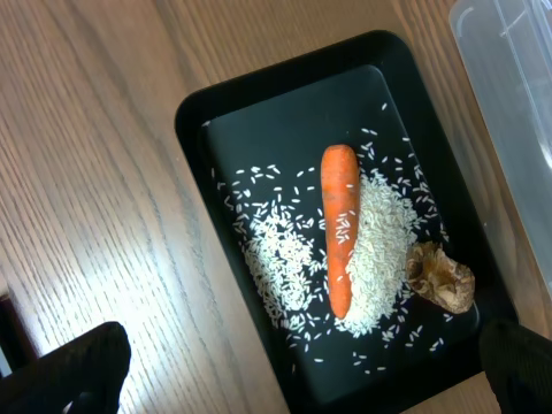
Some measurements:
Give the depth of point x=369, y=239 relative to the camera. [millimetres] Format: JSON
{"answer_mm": 298}
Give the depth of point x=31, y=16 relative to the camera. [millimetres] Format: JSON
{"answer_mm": 310}
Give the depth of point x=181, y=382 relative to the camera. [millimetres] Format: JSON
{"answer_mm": 300}
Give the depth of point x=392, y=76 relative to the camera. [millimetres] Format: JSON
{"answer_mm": 308}
